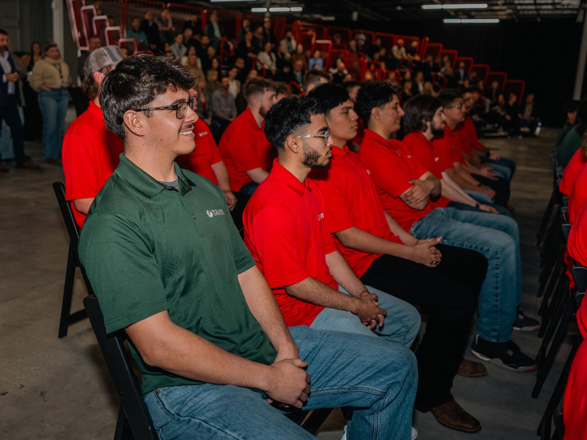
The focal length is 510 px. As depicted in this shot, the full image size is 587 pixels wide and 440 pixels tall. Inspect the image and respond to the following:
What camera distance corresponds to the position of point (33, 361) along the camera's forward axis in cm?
252

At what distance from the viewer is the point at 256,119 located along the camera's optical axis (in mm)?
4143

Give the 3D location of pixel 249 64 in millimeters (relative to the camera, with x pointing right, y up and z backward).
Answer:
(-980, 3471, -11430)

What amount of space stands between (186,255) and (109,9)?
1232cm

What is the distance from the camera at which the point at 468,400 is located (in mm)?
2402

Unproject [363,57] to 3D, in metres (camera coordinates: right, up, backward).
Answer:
(2.13, 4.95, -15.54)

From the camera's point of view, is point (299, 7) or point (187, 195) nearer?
point (187, 195)

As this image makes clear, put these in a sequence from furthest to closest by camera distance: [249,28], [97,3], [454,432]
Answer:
[249,28]
[97,3]
[454,432]

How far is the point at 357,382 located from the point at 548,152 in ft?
40.1

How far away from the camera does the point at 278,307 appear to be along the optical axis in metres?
1.60

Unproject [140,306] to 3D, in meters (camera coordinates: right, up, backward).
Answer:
(-0.35, -0.20, -1.17)

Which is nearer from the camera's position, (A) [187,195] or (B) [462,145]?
(A) [187,195]

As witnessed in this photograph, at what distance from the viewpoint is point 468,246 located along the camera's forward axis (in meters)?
2.90

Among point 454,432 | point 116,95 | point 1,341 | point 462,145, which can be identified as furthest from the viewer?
point 462,145

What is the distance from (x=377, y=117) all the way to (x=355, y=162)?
62 cm

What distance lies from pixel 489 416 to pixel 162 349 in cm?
169

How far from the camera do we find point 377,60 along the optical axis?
15.8 meters

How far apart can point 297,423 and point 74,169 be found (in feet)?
5.18

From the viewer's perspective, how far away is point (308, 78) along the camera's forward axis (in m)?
4.64

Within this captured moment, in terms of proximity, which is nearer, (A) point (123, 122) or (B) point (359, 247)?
(A) point (123, 122)

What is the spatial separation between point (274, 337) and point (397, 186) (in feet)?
5.47

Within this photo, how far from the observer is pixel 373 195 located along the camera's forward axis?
2.66 m

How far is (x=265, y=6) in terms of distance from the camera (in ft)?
69.2
